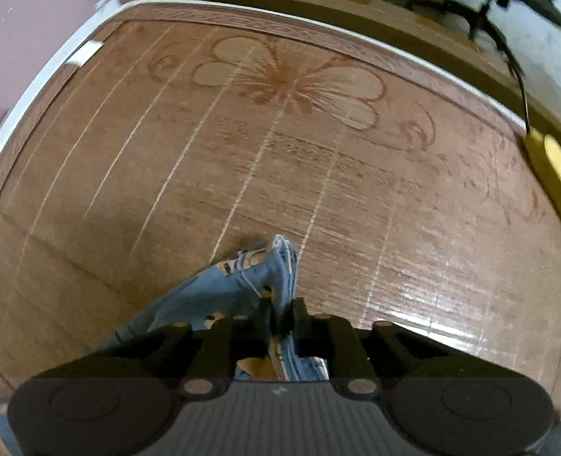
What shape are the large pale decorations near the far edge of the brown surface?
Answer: Rounded flower petals
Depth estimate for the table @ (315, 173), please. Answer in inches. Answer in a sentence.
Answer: It's 9.1 inches away.
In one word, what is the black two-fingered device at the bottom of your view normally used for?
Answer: Gripping
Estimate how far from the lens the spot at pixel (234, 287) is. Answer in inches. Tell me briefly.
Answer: Estimated at 7.0 inches.
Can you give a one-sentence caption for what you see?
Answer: A piece of blue patterned fabric is bunched up at the black jaws over a brown surface.
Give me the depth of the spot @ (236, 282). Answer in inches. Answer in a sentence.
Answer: The depth is 7.0 inches.
